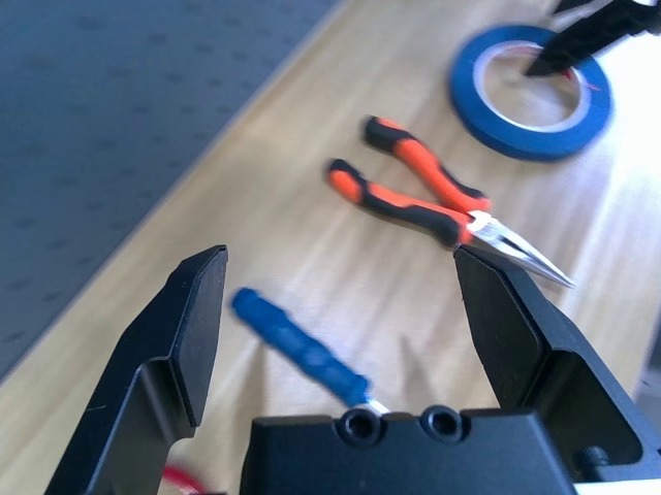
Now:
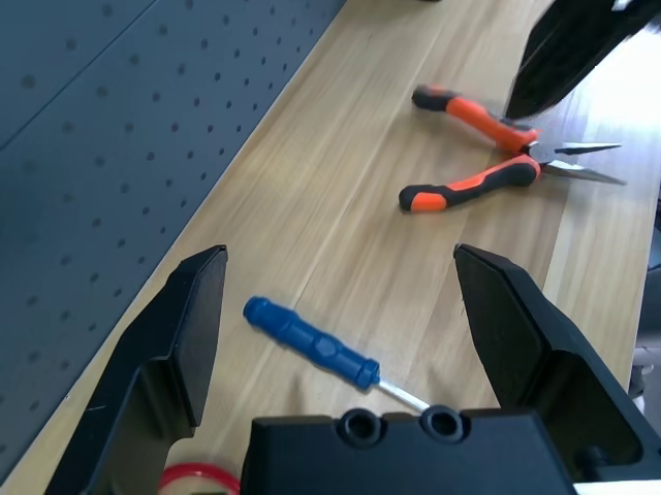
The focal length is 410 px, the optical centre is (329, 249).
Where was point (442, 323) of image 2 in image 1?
[442, 343]
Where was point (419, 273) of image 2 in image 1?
[426, 285]
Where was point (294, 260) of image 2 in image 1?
[292, 248]
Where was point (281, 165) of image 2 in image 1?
[290, 136]
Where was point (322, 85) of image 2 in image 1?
[349, 49]
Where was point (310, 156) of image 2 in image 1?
[324, 130]
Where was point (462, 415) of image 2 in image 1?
on the gripper
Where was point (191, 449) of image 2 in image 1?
hidden
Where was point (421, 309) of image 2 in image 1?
[422, 325]
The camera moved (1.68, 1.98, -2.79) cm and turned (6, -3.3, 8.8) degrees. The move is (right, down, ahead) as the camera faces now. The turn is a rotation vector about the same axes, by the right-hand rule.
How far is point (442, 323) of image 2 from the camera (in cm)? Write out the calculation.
Match in image 1: (442, 343)
Lens distortion: small
Corrected for the turn = (442, 343) rotated by (-6, 3.3, -8.8) degrees = (489, 370)
Shift in x = 489 - 442 = 47 px
Pixels from centre = 489 - 329 = 160 px
Depth = (focal length · move right - pixels from centre · move ahead) / shift = (410 · 1.68 - 160 · (-2.79)) / 47 = (688.8 - (-446.4)) / 47 = 1135.2 / 47 = 24.2 cm
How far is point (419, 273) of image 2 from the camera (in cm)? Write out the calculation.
Match in image 1: (426, 285)
Lens distortion: small
Corrected for the turn = (426, 285) rotated by (-6, 3.3, -8.8) degrees = (461, 312)
Shift in x = 461 - 419 = 42 px
Pixels from centre = 461 - 329 = 132 px
Depth = (focal length · move right - pixels from centre · move ahead) / shift = (410 · 1.68 - 132 · (-2.79)) / 42 = (688.8 - (-368.28)) / 42 = 1057.08 / 42 = 25.2 cm
